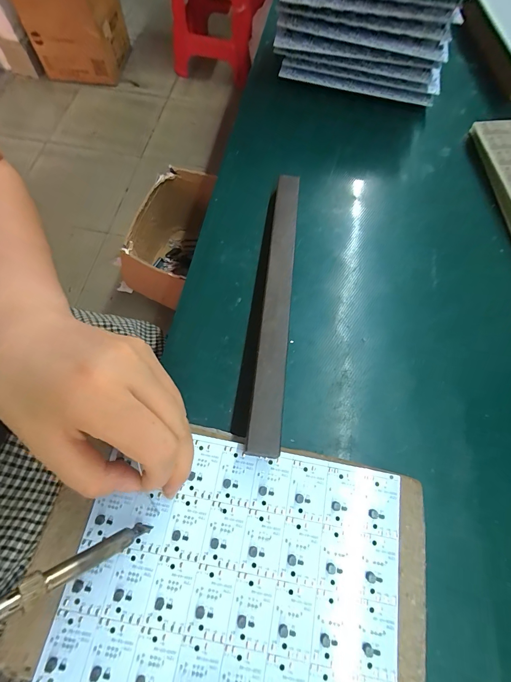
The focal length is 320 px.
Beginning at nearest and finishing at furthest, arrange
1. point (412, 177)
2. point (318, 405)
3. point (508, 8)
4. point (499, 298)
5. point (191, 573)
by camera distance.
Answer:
point (191, 573) < point (318, 405) < point (499, 298) < point (412, 177) < point (508, 8)

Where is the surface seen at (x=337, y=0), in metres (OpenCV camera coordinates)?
(0.074, -0.307, 0.288)

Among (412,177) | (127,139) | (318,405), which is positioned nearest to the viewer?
(318,405)

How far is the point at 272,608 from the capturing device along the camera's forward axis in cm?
16.3

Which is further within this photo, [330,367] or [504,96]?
[504,96]

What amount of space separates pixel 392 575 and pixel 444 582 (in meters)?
0.05

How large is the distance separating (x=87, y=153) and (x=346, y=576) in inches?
59.94

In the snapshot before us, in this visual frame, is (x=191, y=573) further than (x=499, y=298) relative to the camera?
No

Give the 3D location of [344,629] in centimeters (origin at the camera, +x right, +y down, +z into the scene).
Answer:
(4.5, 14.6, 16.1)

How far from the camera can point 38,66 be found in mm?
1302

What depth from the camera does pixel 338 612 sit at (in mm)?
164

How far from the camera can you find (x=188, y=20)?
1334 mm

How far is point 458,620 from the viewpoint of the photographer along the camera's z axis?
181 millimetres

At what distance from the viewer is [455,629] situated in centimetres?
17.9

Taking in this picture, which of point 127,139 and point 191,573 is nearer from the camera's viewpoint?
point 191,573

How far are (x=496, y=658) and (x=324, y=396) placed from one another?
16.6 centimetres

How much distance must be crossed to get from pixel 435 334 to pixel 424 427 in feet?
0.26

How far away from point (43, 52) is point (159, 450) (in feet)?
6.01

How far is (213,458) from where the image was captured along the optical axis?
0.622 feet

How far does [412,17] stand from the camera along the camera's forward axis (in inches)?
11.88

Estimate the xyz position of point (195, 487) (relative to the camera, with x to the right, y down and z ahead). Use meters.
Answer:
(-0.035, 0.084, 0.183)

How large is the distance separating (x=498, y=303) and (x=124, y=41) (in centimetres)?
181.5

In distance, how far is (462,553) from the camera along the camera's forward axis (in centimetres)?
19.4
